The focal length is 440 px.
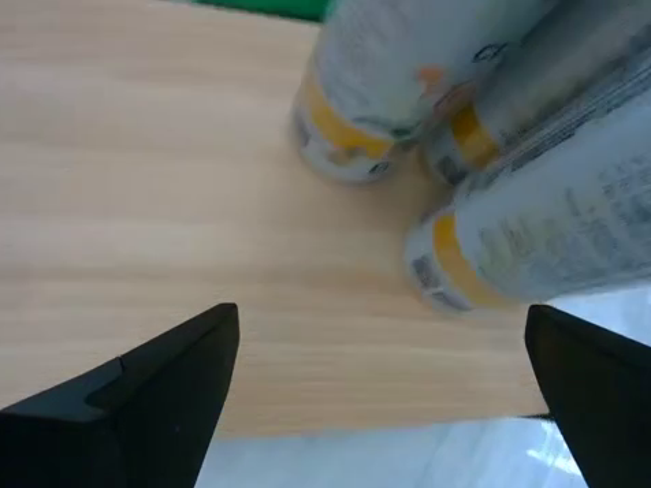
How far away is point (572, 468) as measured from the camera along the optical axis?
0.253m

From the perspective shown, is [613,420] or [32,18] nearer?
[613,420]

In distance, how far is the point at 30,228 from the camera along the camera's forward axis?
0.543ft

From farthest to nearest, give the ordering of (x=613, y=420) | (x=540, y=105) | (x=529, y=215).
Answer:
1. (x=540, y=105)
2. (x=529, y=215)
3. (x=613, y=420)

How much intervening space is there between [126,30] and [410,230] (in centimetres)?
15.6

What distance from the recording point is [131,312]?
0.549 feet

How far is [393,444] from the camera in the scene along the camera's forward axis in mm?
230

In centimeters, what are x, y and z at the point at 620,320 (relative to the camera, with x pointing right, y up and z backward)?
(19.4, -5.0, -28.7)

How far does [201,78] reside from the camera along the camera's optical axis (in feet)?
0.655

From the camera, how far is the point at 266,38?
0.702 feet

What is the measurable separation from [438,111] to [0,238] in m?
0.164

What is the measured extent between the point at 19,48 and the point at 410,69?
162mm

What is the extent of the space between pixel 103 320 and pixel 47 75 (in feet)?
0.344

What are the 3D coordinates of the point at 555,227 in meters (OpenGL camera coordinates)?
(0.065, 0.005, -0.125)

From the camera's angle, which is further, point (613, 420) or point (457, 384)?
point (457, 384)

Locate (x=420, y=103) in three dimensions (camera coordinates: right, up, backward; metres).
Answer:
(0.031, 0.045, -0.142)

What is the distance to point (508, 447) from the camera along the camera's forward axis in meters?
0.245

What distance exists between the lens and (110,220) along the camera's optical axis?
0.570 ft

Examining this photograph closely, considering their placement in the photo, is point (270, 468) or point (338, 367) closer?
point (338, 367)

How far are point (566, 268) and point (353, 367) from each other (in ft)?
0.300

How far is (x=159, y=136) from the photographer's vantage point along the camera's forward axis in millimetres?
188

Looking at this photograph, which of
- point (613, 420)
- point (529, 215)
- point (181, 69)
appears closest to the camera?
point (613, 420)

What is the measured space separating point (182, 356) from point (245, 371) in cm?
10.0
